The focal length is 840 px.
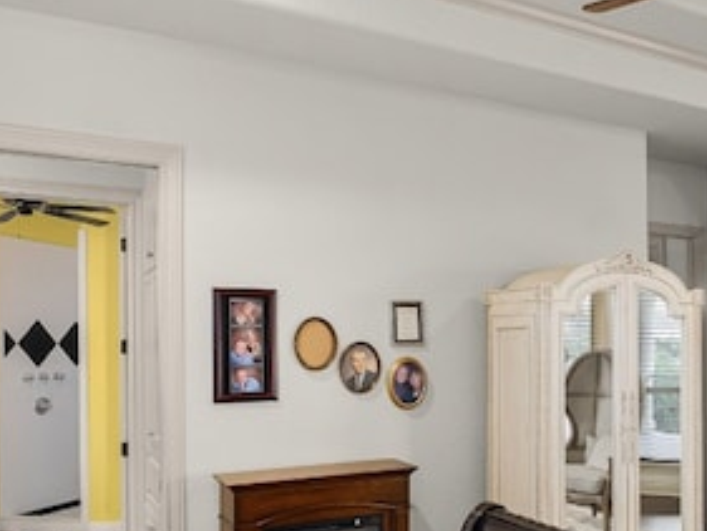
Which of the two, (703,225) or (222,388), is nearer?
(222,388)

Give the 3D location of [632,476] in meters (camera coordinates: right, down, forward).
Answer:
(1.33, 1.01, 3.81)

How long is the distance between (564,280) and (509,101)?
1103 mm

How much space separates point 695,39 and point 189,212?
255cm

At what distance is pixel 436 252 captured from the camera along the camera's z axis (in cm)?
413

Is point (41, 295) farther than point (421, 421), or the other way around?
point (41, 295)

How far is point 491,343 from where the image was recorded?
160 inches

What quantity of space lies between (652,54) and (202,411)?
8.97 ft

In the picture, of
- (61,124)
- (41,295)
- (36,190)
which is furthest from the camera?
(41,295)

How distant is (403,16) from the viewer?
11.7 feet

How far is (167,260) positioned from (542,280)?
1.61 meters

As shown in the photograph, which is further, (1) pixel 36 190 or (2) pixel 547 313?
(1) pixel 36 190

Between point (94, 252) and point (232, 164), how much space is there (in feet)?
9.18

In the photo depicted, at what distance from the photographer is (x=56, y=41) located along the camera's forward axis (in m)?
3.53

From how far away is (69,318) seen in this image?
7278 mm

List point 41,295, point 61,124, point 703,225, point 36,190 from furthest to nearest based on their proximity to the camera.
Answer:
point 41,295
point 703,225
point 36,190
point 61,124

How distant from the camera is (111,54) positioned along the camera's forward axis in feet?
11.8

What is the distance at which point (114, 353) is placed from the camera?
606 cm

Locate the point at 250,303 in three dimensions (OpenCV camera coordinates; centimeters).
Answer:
(-41, 17, 372)

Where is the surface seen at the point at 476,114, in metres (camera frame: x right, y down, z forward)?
(0.64, -0.76, 4.28)

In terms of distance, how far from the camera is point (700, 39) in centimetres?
403

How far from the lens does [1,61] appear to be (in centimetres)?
345

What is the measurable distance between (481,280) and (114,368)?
295 cm
